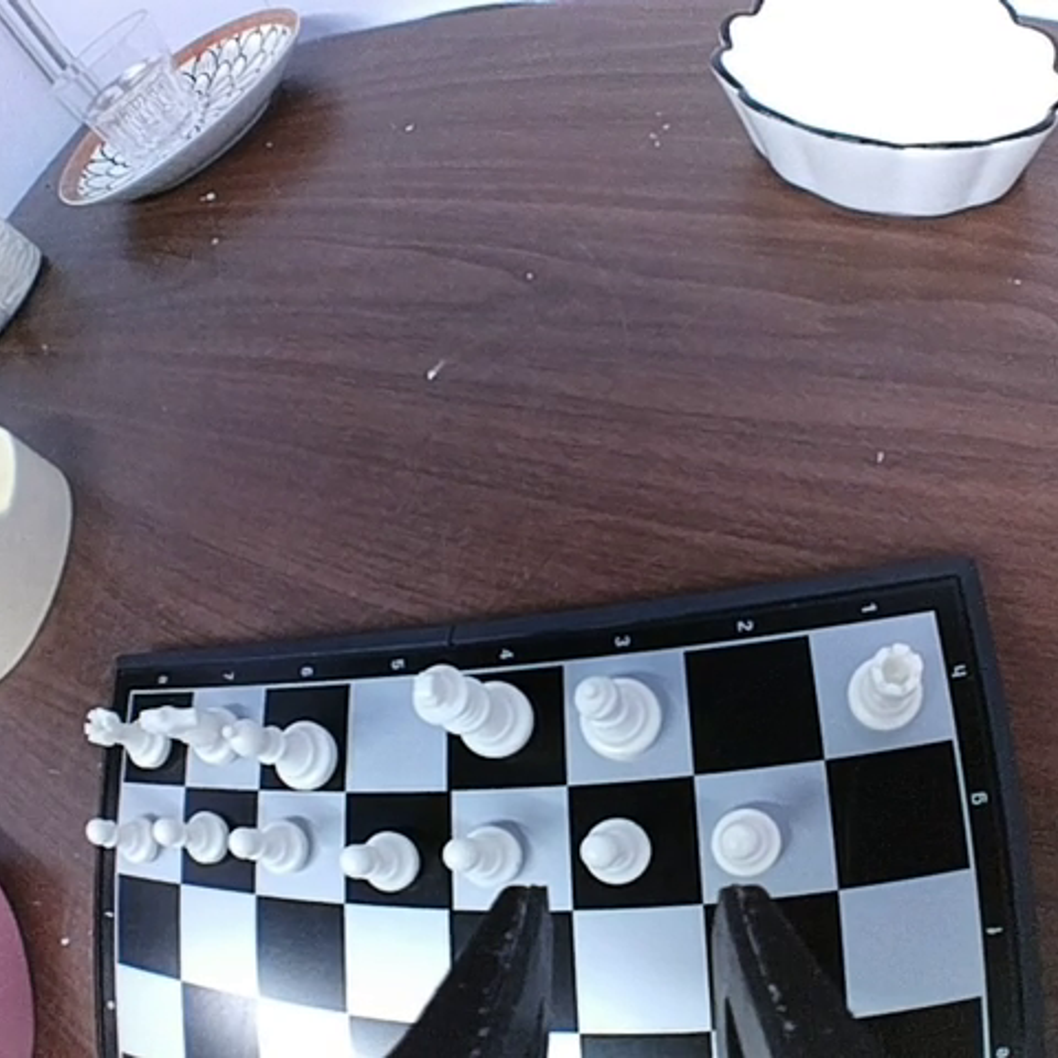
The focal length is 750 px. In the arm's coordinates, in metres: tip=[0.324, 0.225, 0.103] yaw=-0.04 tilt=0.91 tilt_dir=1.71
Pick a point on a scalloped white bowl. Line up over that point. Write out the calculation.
Scalloped white bowl: pixel (880, 115)
Where the gripper would land: (706, 903)
Gap right in the picture ~ 0.096 m
Gap up in the picture ~ 0.282 m
Picture right, in the arm's axes = (cos(yaw), sin(yaw)) = (cos(-0.04), sin(-0.04)) = (0.999, -0.040)
Picture up, in the arm's axes = (-sin(yaw), cos(yaw)) = (0.040, 0.999)
Move = gap right * picture right + gap up * picture up = 0.096 * (0.999, -0.040) + 0.282 * (0.040, 0.999) = (0.107, 0.278) m
New position = tip + move = (0.324, 0.225) + (0.107, 0.278) = (0.431, 0.503) m
Length of the move = sqrt(0.107**2 + 0.278**2) = 0.298 m
Lined up to begin with (within 0.02 m)? 0.298 >= 0.02, so no
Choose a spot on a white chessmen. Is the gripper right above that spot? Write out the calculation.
White chessmen: pixel (492, 717)
Where the gripper would land: (706, 903)
Gap right in the picture ~ -0.048 m
Gap up in the picture ~ 0.045 m
Picture right, in the arm's axes = (cos(yaw), sin(yaw)) = (cos(-0.04), sin(-0.04)) = (0.999, -0.040)
Picture up, in the arm's axes = (-sin(yaw), cos(yaw)) = (0.040, 0.999)
Move = gap right * picture right + gap up * picture up = -0.048 * (0.999, -0.040) + 0.045 * (0.040, 0.999) = (-0.046, 0.047) m
New position = tip + move = (0.324, 0.225) + (-0.046, 0.047) = (0.278, 0.272) m
Length of the move = sqrt((-0.046)**2 + 0.047**2) = 0.066 m
Lined up (within 0.02 m)? 0.066 >= 0.02, so no
